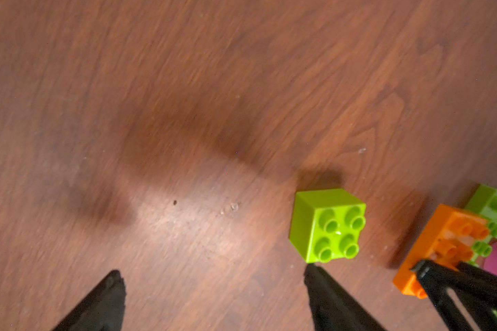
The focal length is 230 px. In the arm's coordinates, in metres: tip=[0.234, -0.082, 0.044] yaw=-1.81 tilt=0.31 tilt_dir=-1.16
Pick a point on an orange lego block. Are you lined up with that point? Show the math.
Orange lego block: pixel (454, 228)
Going straight down, the gripper lands at: (202, 223)
Offset right in the picture ≈ 0.168 m
Offset up in the picture ≈ -0.019 m
Picture right, in the arm's axes = (cos(yaw), sin(yaw)) = (cos(-1.81), sin(-1.81)) = (-0.237, -0.972)
Picture up, in the arm's axes = (-sin(yaw), cos(yaw)) = (0.972, -0.237)
Move = offset right × picture right + offset up × picture up = 0.168 × (-0.237, -0.972) + (-0.019) × (0.972, -0.237) = (-0.058, -0.159) m
New position = tip + move = (0.234, -0.082) + (-0.058, -0.159) = (0.176, -0.241) m
Distance to move = √((-0.058)² + (-0.159)²) = 0.169 m
Lined up (within 0.02 m)? 0.169 ≥ 0.02, so no
